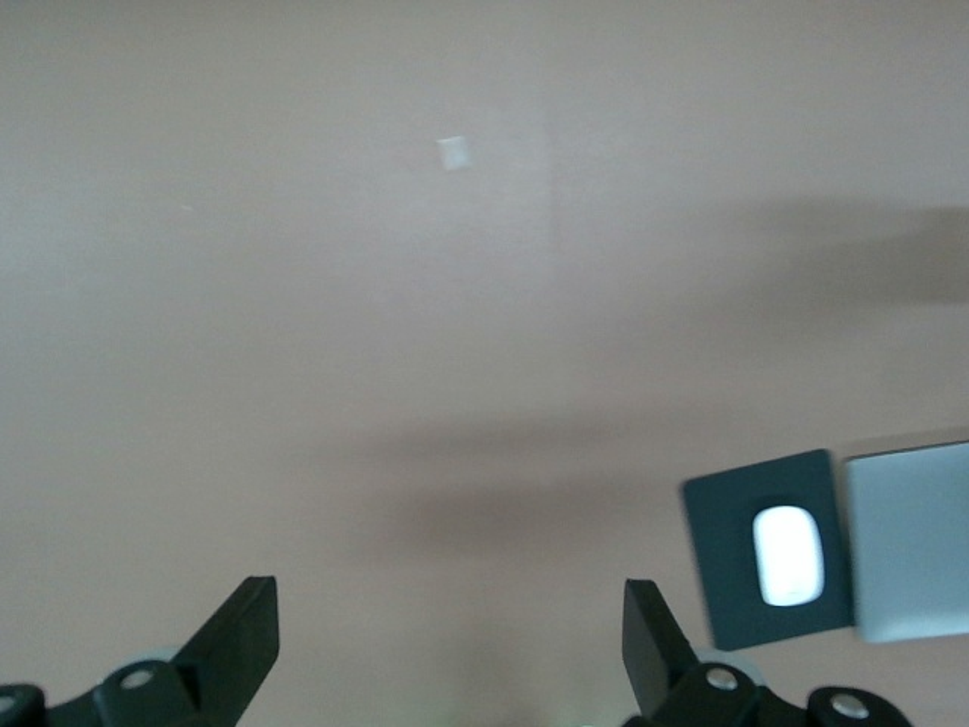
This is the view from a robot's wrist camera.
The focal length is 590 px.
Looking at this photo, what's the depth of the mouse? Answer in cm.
61.1 cm
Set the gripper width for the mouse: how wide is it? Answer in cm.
6.5 cm
